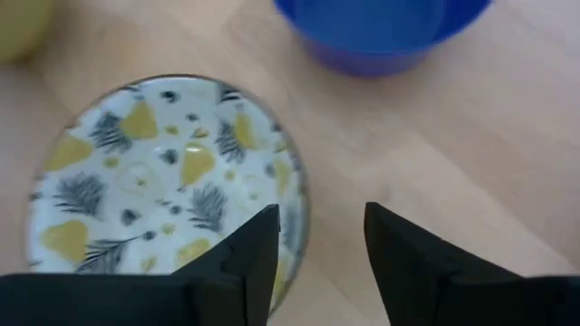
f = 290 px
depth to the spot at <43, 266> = 132 mm
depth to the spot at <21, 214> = 196 mm
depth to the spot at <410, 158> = 170 mm
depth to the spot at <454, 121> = 170 mm
